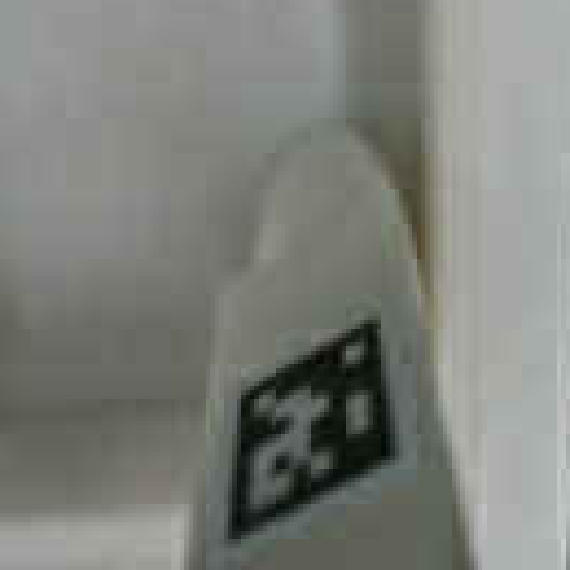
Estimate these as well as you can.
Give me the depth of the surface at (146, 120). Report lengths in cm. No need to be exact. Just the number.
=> 15
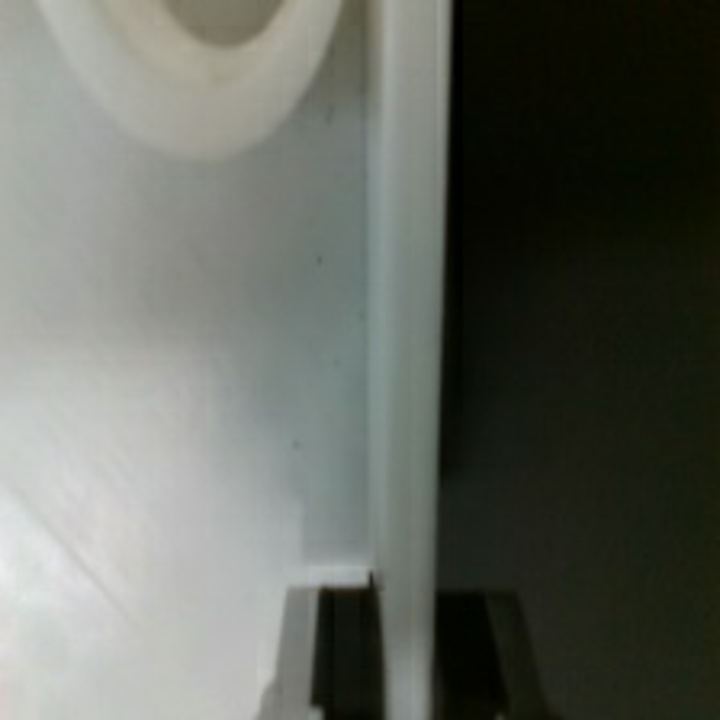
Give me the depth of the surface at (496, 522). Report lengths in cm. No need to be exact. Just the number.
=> 12
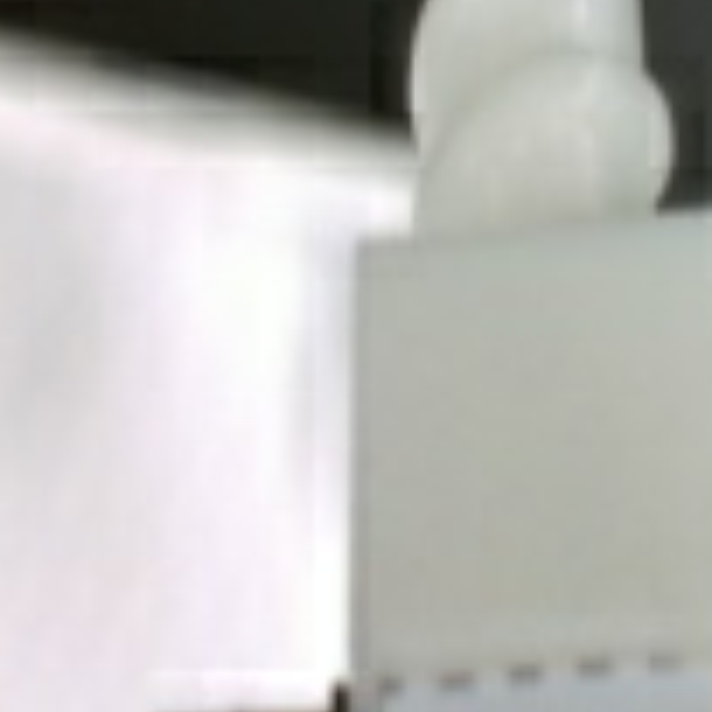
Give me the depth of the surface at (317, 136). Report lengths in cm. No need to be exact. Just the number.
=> 21
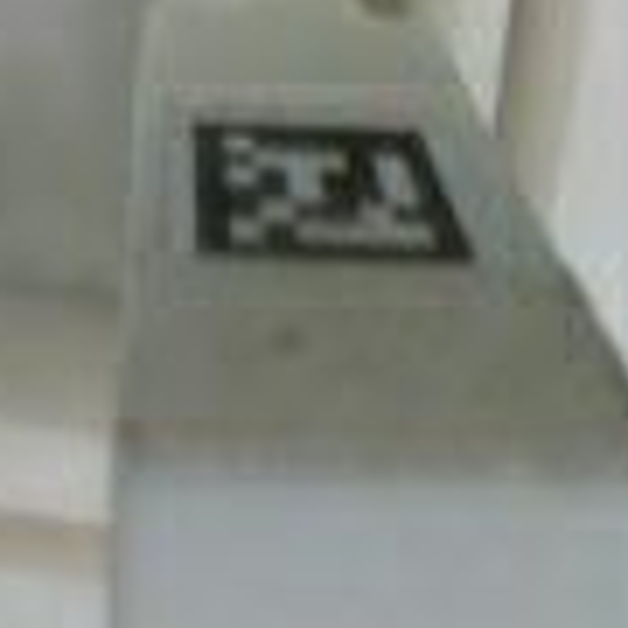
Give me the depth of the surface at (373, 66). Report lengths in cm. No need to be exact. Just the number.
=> 11
